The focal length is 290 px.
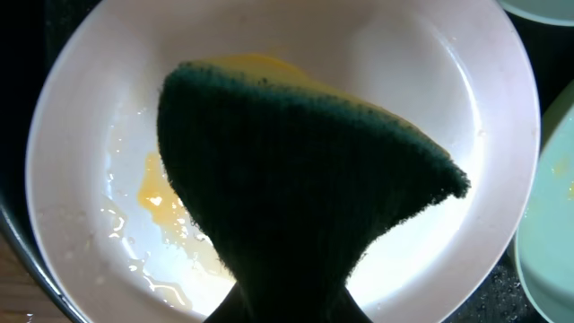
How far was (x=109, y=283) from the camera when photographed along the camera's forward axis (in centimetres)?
12.9

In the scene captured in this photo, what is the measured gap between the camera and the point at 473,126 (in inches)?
5.17

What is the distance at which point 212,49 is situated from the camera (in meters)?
0.103

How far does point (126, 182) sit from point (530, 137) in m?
0.175

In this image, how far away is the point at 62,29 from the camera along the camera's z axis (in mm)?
93

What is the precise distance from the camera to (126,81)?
0.332 feet

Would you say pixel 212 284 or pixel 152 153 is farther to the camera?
pixel 212 284

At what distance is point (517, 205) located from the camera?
142 millimetres

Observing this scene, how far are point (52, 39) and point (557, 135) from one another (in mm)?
211

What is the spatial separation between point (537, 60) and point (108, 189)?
189mm

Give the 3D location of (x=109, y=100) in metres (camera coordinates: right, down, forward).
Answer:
(-0.063, -0.022, 0.102)

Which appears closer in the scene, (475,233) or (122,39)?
(122,39)

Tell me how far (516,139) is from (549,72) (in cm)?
3.3

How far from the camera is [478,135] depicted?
133mm

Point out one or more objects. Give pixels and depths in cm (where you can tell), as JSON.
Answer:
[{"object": "white plate", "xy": [483, 135], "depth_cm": 13.3}, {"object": "dark green sponge", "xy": [296, 179]}]

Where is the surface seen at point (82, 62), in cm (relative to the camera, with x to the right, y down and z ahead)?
(-6.7, -3.2, 9.4)

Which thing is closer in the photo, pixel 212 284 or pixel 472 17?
pixel 472 17

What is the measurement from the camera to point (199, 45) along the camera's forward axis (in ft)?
0.336
